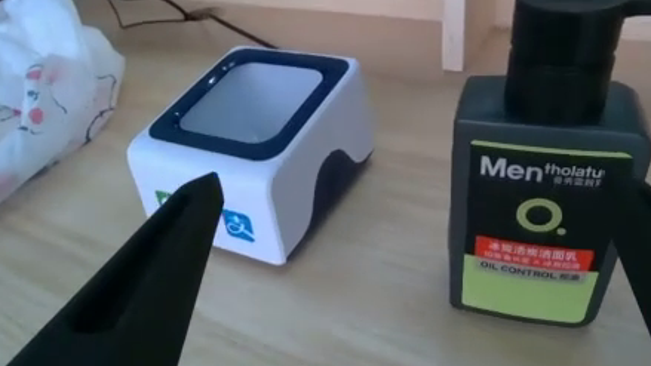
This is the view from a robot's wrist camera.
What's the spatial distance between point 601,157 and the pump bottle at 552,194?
2.0cm
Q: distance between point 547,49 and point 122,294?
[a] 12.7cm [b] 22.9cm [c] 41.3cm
a
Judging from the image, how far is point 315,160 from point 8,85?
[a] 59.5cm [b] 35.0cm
b
